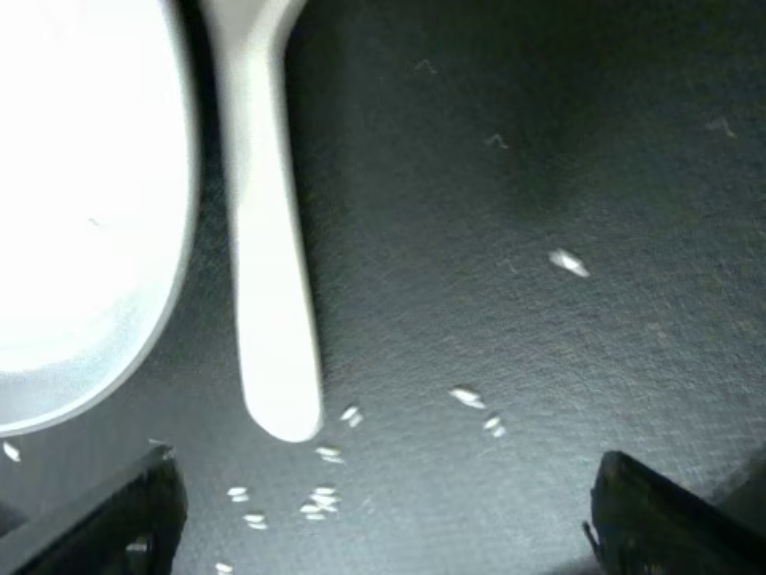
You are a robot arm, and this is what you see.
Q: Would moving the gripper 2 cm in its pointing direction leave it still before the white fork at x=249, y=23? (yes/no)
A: yes
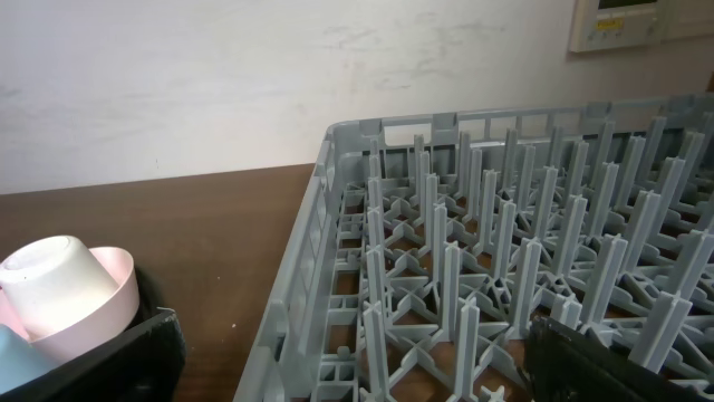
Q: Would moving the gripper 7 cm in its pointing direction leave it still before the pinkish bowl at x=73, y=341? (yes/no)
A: yes
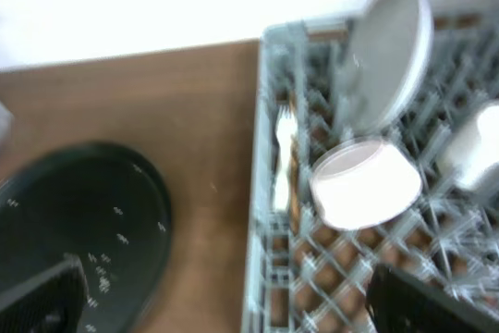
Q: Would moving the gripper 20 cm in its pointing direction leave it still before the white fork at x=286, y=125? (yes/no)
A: yes
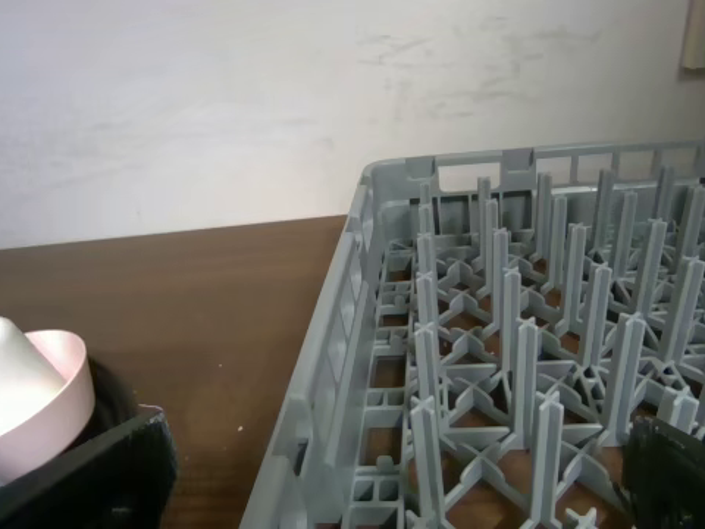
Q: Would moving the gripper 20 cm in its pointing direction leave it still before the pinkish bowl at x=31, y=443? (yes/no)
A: no
